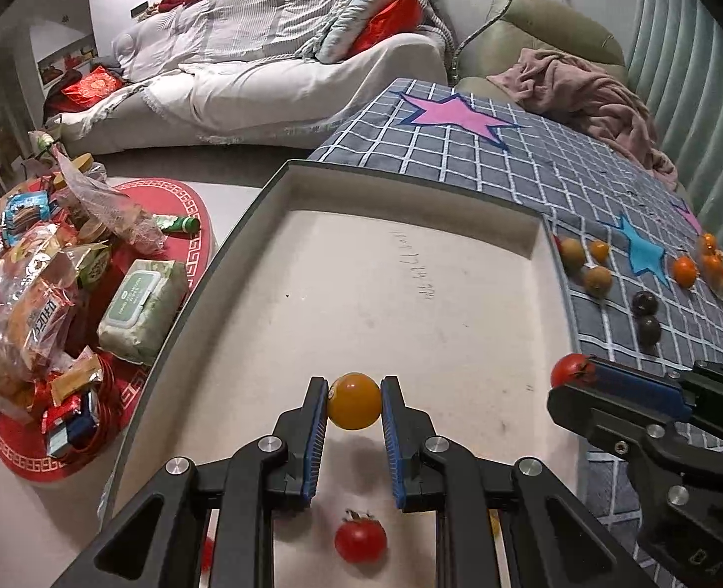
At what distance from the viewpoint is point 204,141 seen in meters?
1.125

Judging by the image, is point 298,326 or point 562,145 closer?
point 298,326

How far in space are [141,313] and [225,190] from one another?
98.0cm

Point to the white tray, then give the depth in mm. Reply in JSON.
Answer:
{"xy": [415, 191], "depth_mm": 225}

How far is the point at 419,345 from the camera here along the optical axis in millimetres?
171

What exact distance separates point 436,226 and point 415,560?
22.2 cm

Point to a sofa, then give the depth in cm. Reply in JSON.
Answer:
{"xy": [253, 66], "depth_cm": 94.0}

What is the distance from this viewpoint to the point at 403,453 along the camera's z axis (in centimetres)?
7.6

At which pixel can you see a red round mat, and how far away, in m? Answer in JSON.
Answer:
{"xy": [172, 201], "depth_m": 0.573}

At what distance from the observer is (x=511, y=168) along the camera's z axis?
0.316 metres

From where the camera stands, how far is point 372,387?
0.369ft

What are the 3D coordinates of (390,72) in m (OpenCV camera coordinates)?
(0.090, -0.663, 0.740)

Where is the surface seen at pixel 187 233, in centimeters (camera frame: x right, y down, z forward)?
(-32.4, -11.6, 50.2)

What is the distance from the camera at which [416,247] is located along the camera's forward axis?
21.8cm

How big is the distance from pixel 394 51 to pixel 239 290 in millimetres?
887

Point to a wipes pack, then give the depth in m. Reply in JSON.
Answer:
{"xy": [145, 304], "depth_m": 0.340}

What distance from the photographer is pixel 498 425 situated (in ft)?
0.472

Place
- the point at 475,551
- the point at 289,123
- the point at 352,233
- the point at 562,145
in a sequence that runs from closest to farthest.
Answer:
the point at 475,551
the point at 352,233
the point at 562,145
the point at 289,123

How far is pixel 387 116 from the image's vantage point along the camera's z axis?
0.376 m

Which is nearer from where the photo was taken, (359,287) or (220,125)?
(359,287)

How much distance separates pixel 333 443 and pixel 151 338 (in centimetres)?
32.3

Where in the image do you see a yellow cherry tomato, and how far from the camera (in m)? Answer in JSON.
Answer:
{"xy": [354, 400], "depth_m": 0.109}
